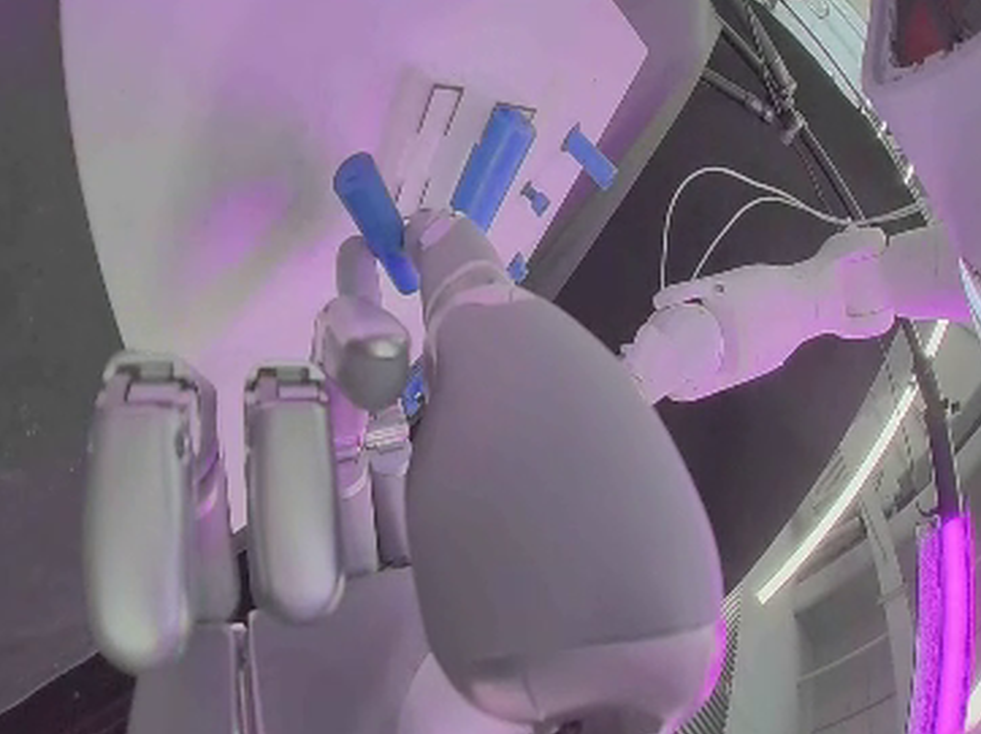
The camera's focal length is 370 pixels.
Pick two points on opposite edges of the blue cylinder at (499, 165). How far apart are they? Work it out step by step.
Real span ~ 2.3 cm
Endpoints: (473, 152), (517, 174)
Apparent span = sqrt((517 - 473)**2 + (174 - 152)**2) = 49 px
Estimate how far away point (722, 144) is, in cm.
52.0
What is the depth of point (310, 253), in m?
0.148
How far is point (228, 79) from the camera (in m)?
0.080
